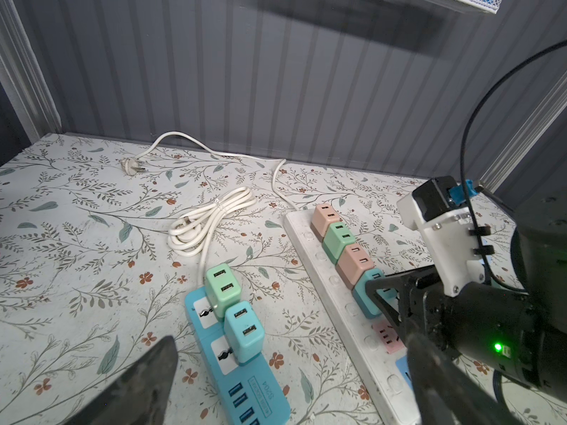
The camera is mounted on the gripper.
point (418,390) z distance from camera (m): 0.084
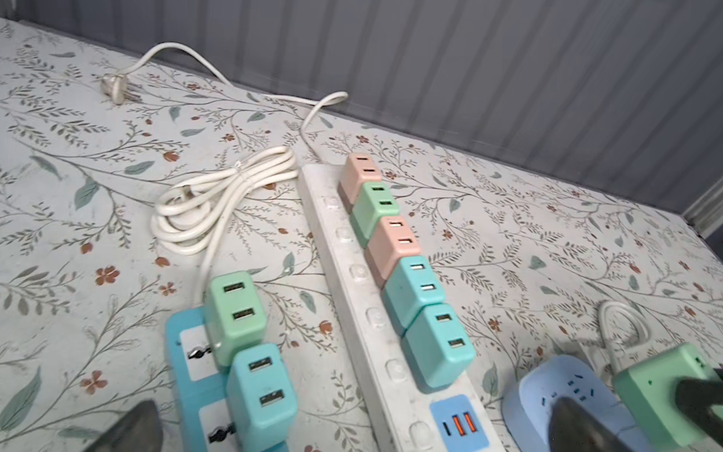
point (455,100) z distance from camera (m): 0.615
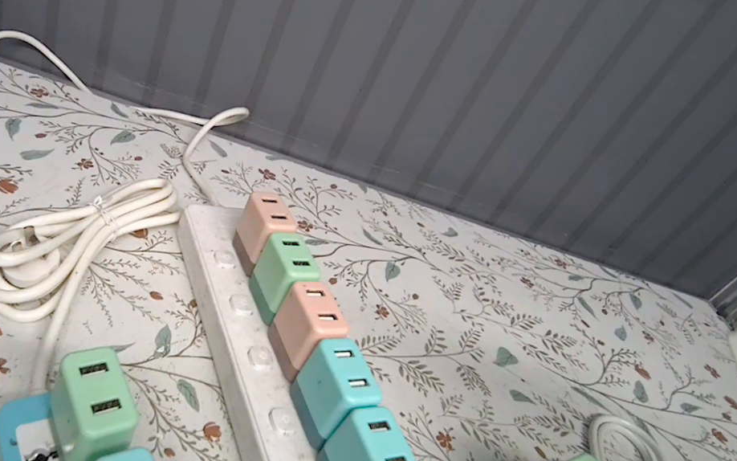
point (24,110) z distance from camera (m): 0.440
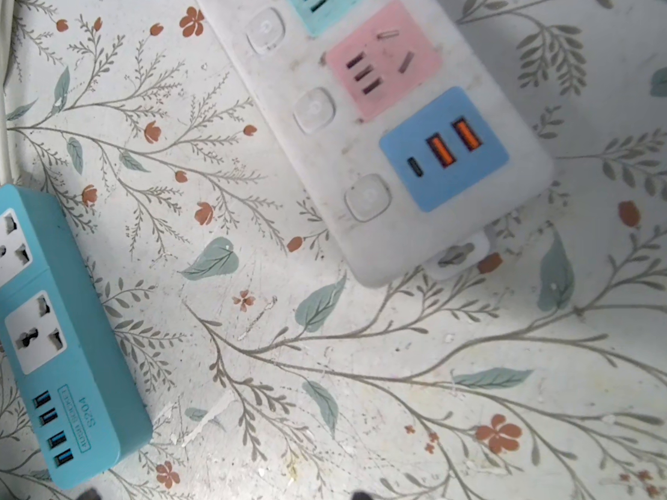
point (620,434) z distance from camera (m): 0.190
